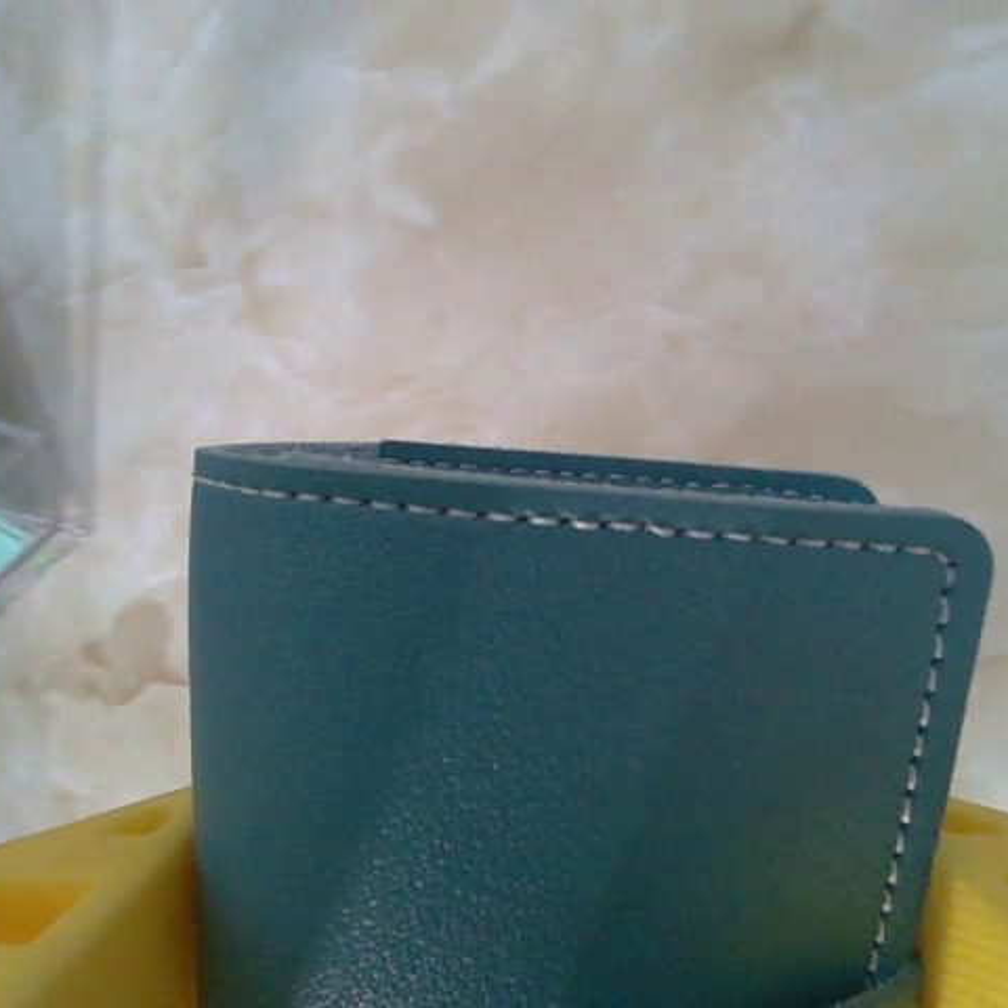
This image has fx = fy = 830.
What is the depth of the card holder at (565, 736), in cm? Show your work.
Physical span ≈ 5.9 cm
Opposite edges: (192, 724), (960, 724)
Span in the image = 960 − 192 = 768 px
Distance from the camera = focal length × physical span / span in the image = 830 × 5.9 / 768 = 6.4 cm
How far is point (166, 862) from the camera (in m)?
0.073
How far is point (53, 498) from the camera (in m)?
0.233
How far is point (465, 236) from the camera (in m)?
0.179
